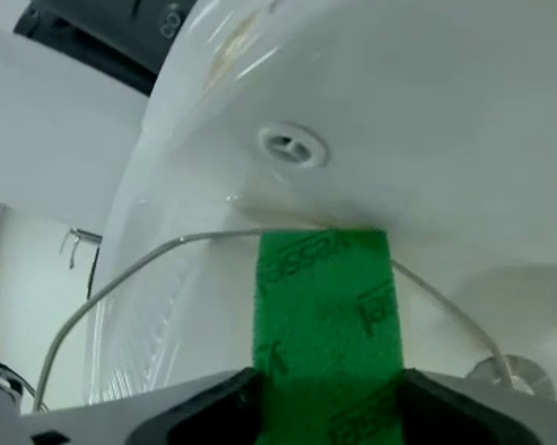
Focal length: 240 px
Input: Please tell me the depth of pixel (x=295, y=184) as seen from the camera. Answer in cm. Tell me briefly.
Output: Looking through the camera, pixel (x=295, y=184) is about 12 cm away.
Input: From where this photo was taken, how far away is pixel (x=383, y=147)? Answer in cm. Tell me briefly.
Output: The distance between the lens and pixel (x=383, y=147) is 7 cm.
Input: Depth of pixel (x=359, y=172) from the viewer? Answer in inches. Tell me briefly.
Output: The camera sees pixel (x=359, y=172) at a depth of 3 in.
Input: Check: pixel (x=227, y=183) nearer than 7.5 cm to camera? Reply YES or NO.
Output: NO
